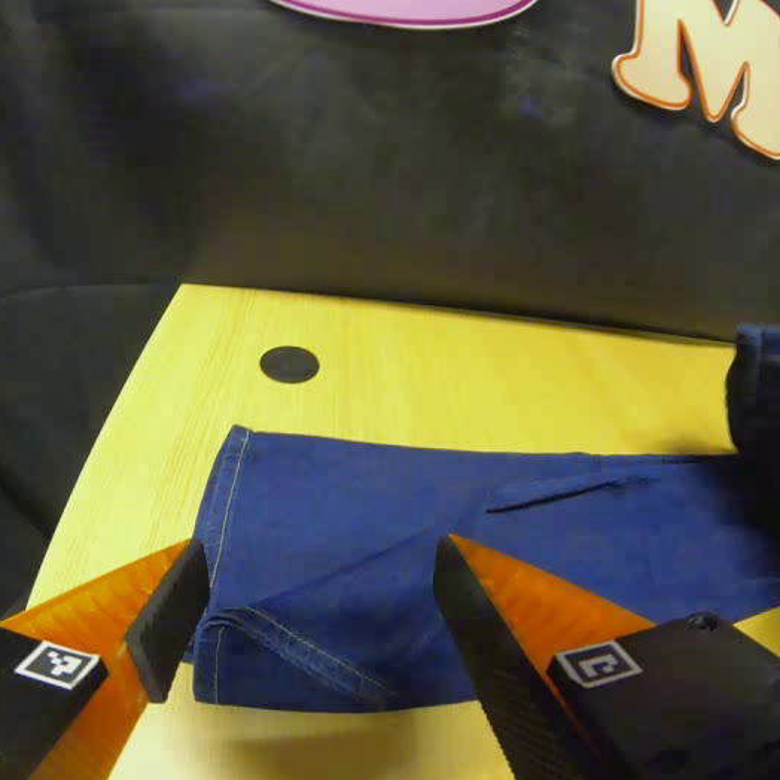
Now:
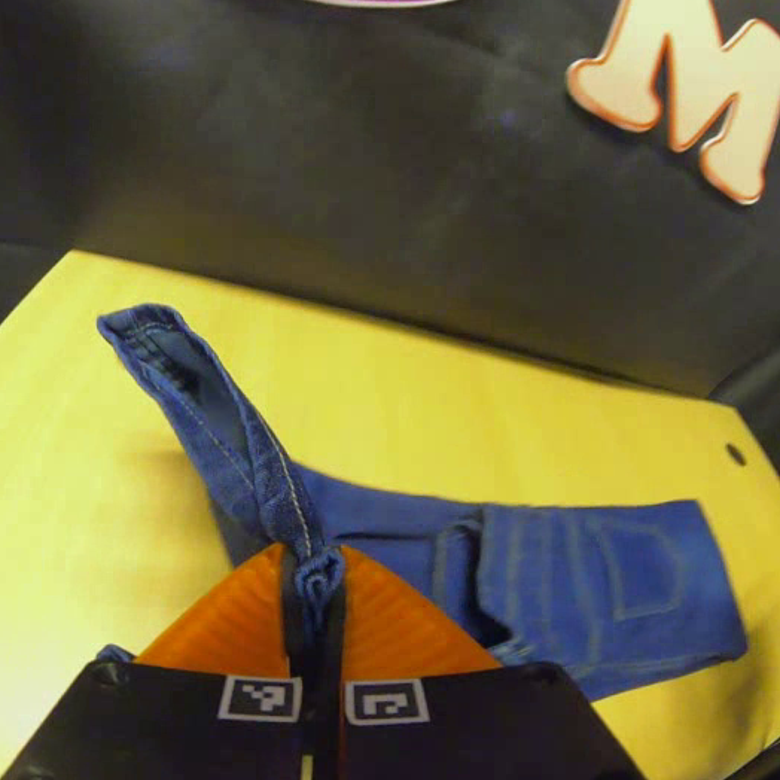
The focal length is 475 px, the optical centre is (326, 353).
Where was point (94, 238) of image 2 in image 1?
[206, 270]
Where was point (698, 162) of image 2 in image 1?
[732, 129]
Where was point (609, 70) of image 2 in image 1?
[644, 60]
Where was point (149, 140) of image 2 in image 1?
[256, 170]
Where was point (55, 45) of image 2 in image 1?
[144, 87]
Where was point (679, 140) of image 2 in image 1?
[712, 112]
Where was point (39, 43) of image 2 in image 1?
[126, 87]
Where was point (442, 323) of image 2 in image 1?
[541, 310]
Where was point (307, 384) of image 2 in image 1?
[441, 377]
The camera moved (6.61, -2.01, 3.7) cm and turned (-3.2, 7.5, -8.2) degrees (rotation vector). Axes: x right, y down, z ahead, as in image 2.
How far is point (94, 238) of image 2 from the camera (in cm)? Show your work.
Same point in image 1: (206, 270)
Lens distortion: too large to triangulate
Depth by eye ≈ 44.6 cm
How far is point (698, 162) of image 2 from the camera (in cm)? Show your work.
Same point in image 1: (732, 129)
Lens distortion: too large to triangulate
Depth by eye ≈ 32.9 cm
